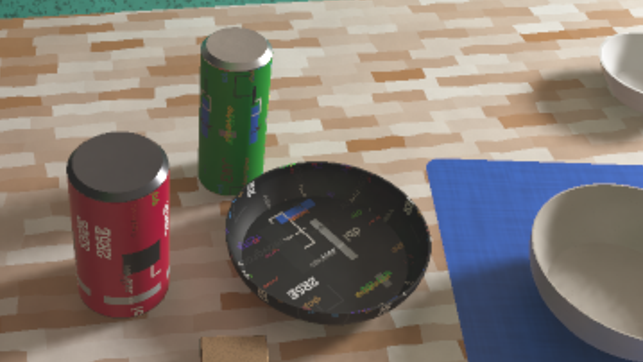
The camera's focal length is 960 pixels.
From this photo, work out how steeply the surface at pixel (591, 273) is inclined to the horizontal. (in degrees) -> 0
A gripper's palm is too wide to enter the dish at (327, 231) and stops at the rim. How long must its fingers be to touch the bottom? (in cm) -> 2.6
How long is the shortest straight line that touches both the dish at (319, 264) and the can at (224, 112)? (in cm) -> 1.1
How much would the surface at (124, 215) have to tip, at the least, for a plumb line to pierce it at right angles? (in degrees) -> 90
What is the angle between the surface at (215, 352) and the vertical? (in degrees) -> 90
